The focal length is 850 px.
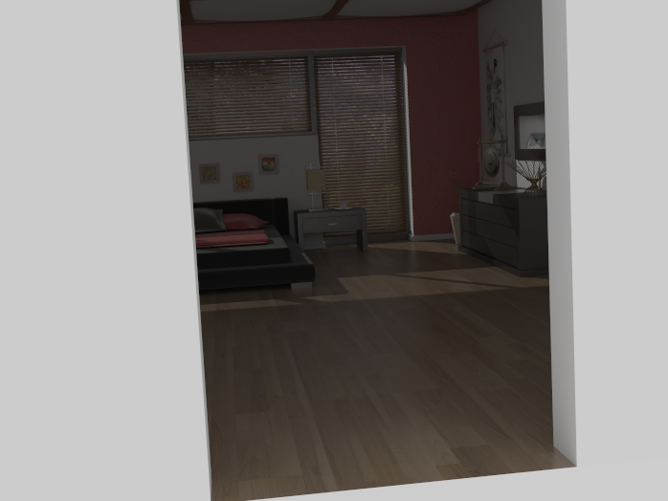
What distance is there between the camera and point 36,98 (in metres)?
2.47

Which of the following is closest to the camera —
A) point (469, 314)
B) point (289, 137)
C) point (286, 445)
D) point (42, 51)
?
point (42, 51)

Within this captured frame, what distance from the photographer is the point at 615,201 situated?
2733mm

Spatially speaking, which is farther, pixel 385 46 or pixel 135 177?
pixel 385 46

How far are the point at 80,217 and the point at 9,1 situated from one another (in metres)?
0.65

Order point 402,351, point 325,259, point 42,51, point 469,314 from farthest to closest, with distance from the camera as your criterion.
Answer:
point 325,259 → point 469,314 → point 402,351 → point 42,51

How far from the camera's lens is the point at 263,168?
8.83 meters

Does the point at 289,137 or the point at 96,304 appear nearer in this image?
the point at 96,304

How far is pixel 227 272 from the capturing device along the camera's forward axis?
6.46 metres

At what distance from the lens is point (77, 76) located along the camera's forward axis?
8.12ft

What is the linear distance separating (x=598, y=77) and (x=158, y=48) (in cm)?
137

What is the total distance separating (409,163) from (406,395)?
574cm

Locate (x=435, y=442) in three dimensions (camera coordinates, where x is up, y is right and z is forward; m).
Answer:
(-0.70, 0.37, 3.12)

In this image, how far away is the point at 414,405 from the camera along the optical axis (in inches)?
140

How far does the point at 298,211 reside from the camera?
8.71 meters

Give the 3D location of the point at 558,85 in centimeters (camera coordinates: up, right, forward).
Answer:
(54, 73, 274)

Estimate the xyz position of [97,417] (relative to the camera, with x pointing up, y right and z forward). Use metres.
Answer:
(-0.51, -0.72, 2.60)

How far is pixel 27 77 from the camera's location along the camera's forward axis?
2.46m

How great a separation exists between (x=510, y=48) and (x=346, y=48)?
179 cm

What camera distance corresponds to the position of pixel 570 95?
8.77ft

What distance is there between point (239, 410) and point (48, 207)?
1.44m

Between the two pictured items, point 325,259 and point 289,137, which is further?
point 289,137

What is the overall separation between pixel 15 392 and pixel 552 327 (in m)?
1.76
